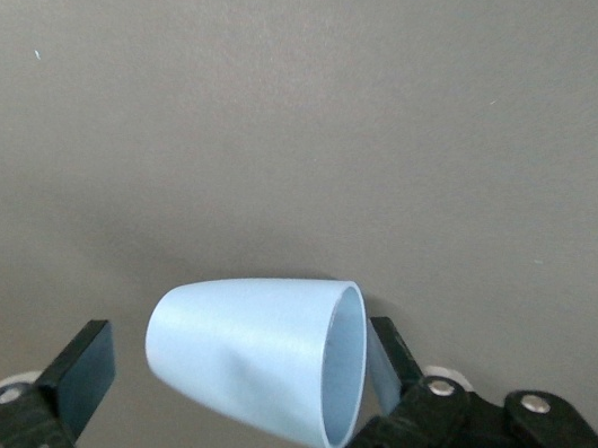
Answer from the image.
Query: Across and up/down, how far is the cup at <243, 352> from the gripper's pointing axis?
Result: 0.2 centimetres left, 2.0 centimetres down
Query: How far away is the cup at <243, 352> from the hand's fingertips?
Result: 4.2 centimetres
